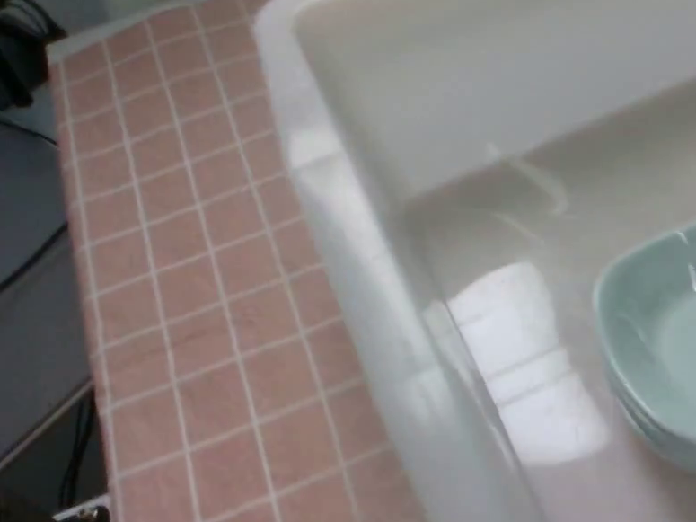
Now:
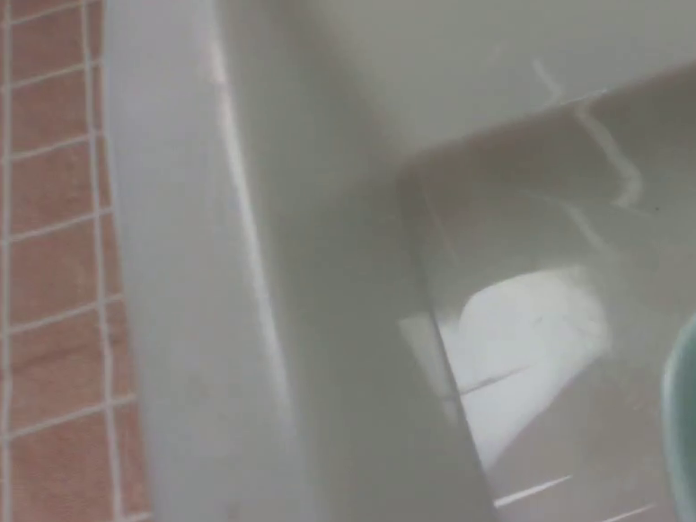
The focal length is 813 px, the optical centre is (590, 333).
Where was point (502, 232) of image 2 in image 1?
[472, 237]
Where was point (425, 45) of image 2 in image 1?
[413, 130]
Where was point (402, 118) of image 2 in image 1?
[403, 176]
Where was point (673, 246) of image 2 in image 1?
[577, 233]
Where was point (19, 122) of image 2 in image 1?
[147, 204]
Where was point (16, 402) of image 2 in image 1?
[184, 367]
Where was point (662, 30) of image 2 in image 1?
[559, 107]
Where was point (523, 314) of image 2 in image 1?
[490, 281]
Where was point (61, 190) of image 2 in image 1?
[186, 243]
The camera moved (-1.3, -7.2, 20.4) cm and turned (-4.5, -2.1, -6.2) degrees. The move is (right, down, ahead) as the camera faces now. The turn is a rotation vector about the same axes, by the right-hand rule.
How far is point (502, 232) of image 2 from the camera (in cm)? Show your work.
In image 1: (472, 237)
Lens distortion: small
With the camera's turn undone = (472, 237) rotated by (4.5, 2.1, 6.2) degrees = (516, 161)
Shift in y = 161 - 232 = -71 px
Pixels from centre = 161 - 333 = -172 px
Depth = (focal length * move down - pixels from centre * move ahead) / shift = (813 * (-7.2) - (-172) * 20.4) / (-71) = (-5853.6 - (-3508.8)) / (-71) = -2344.8 / (-71) = 33.0 cm
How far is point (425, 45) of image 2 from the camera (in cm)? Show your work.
In image 1: (413, 130)
Lens distortion: small
With the camera's turn undone = (413, 130) rotated by (4.5, 2.1, 6.2) degrees = (467, 46)
Shift in x = 467 - 425 = 42 px
Pixels from centre = 467 - 590 = -123 px
Depth = (focal length * move right - pixels from centre * move ahead) / shift = (813 * (-1.3) - (-123) * 20.4) / 42 = (-1056.9 - (-2509.2)) / 42 = 1452.3 / 42 = 34.6 cm
